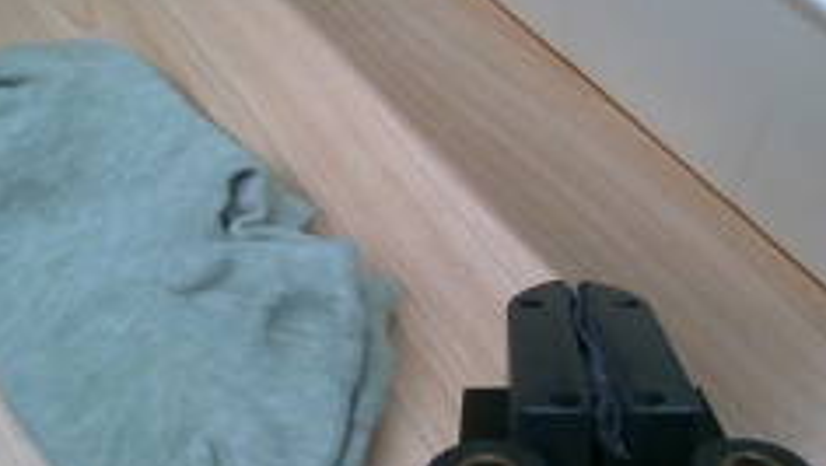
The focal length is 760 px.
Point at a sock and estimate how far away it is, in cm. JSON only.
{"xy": [169, 320], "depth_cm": 17.8}
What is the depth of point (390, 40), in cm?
21.3
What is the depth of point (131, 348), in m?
0.177
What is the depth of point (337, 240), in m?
0.189
